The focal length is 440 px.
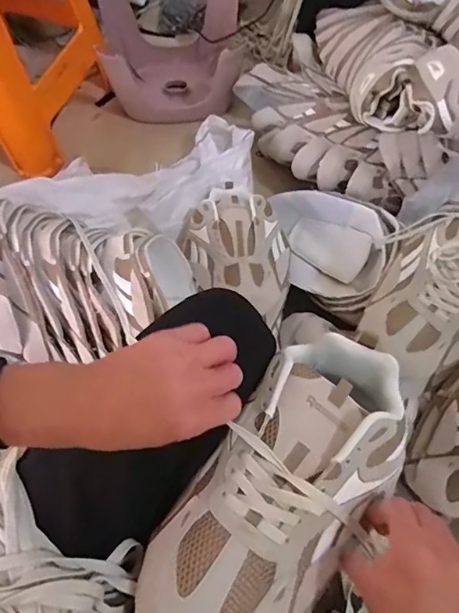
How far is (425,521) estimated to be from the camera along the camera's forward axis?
310 millimetres

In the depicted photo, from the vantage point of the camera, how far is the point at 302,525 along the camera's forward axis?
31.5 centimetres

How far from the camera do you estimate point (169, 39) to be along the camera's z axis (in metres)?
1.117

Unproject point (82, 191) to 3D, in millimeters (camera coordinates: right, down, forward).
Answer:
(-256, -199, 761)

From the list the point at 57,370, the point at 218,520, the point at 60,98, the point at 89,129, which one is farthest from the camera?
the point at 89,129

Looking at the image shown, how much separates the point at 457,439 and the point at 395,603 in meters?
0.343

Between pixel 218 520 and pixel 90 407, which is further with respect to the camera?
pixel 218 520

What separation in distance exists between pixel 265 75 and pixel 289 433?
816mm

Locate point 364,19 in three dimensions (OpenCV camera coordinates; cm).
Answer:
(24.8, -52.6, 80.5)

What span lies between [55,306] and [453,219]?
542 millimetres

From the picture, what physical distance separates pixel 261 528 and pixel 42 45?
4.041 feet

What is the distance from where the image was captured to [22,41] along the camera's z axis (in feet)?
3.478

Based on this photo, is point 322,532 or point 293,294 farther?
point 293,294

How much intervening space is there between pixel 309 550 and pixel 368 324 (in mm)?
338

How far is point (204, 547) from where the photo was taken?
300 millimetres

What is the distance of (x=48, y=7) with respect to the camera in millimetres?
1049

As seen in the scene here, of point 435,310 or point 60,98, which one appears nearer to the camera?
point 435,310

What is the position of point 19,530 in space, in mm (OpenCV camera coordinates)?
(-145, 154, 305)

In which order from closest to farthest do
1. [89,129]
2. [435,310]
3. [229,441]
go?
[229,441], [435,310], [89,129]

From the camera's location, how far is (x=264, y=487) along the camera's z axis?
31.7 centimetres

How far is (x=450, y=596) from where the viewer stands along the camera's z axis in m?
0.269

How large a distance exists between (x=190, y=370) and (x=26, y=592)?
17.7cm

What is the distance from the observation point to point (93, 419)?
10.71 inches
